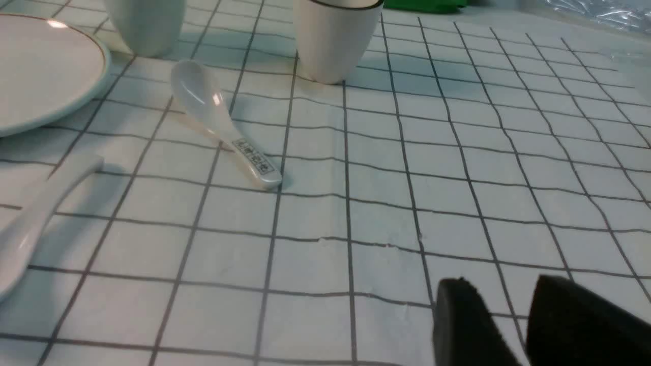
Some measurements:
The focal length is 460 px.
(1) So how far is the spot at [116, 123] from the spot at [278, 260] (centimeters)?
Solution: around 17.4 cm
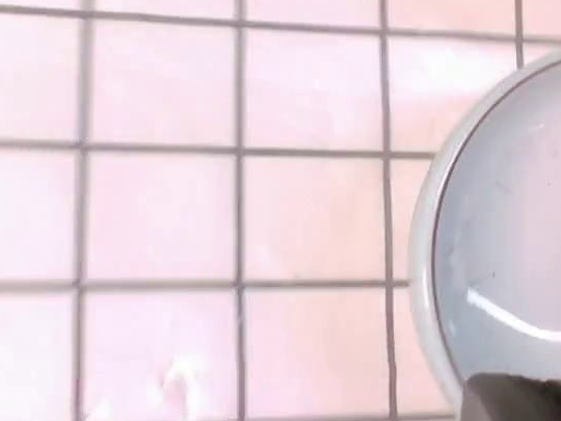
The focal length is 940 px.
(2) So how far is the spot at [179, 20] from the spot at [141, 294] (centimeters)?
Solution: around 8.0 cm
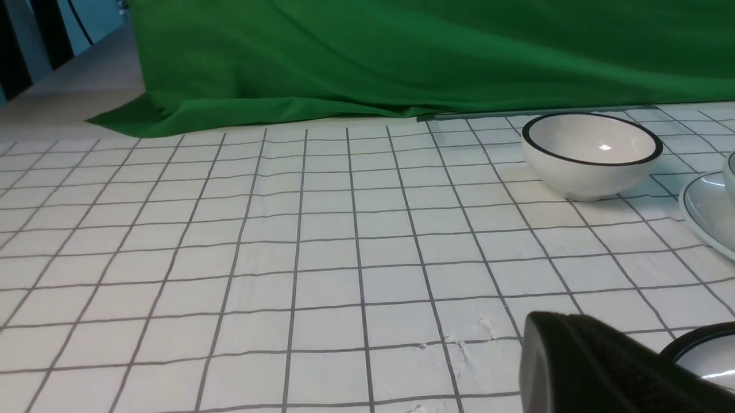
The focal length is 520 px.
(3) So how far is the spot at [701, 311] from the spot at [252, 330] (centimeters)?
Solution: around 29.2 cm
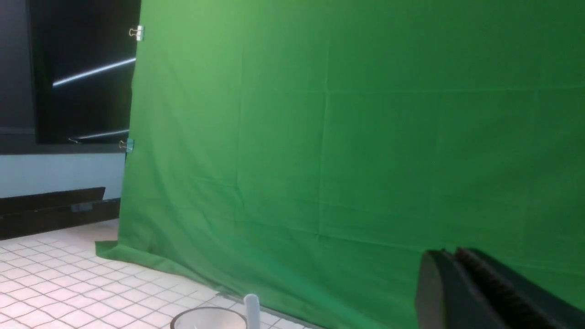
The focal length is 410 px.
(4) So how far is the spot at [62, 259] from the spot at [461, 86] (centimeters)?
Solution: around 87.3 cm
